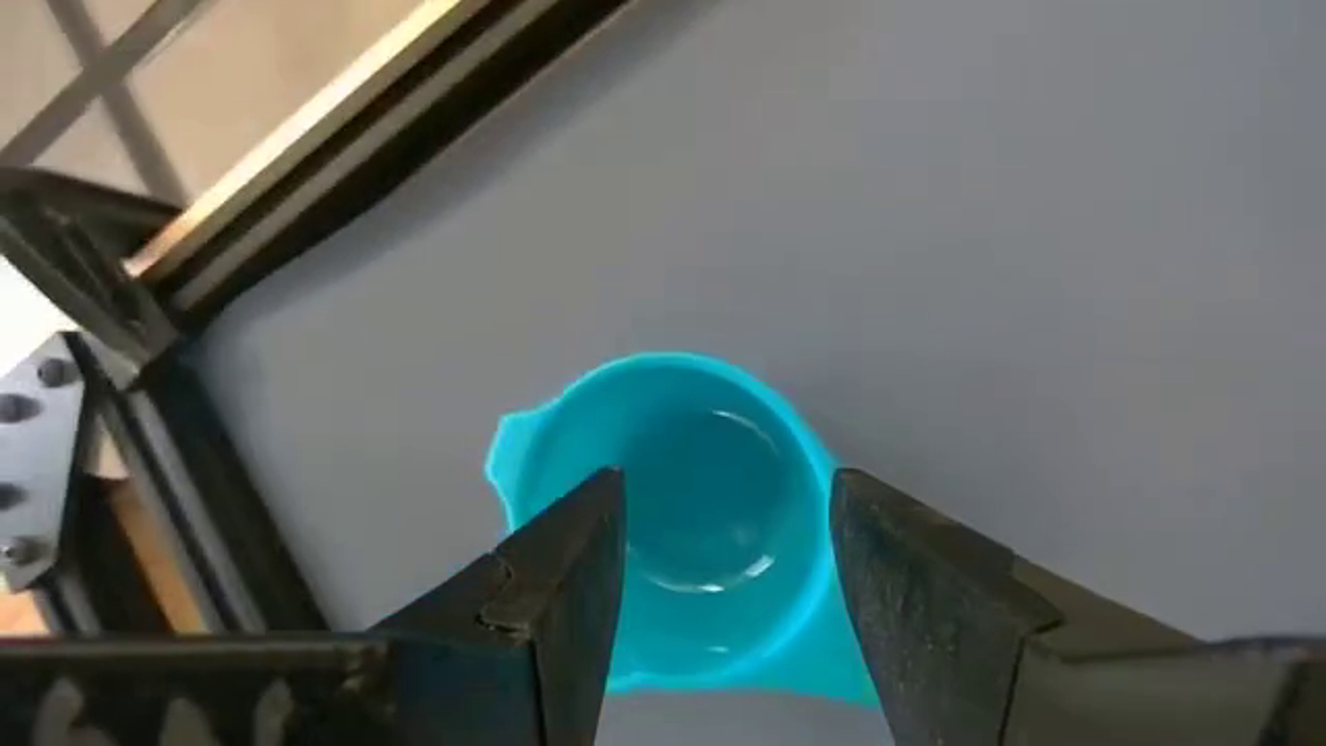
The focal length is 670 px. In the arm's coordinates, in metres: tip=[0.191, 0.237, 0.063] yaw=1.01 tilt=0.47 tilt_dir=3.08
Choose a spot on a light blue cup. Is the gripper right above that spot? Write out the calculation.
Light blue cup: at (684, 517)
Where the gripper would land: (769, 467)
Gap right in the image ~ -0.023 m
Gap up in the image ~ -0.013 m
Image right, in the arm's axes = (cos(yaw), sin(yaw)) = (cos(1.01), sin(1.01)) = (0.532, 0.847)
Image up, in the arm's axes = (-sin(yaw), cos(yaw)) = (-0.847, 0.532)
Move = gap right * image right + gap up * image up = -0.023 * (0.532, 0.847) + (-0.013) * (-0.847, 0.532) = (-0.001, -0.026) m
New position = tip + move = (0.191, 0.237) + (-0.001, -0.026) = (0.190, 0.211) m
Length of the move = sqrt((-0.001)**2 + (-0.026)**2) = 0.026 m
Lined up (within 0.02 m)? 0.026 >= 0.02, so no
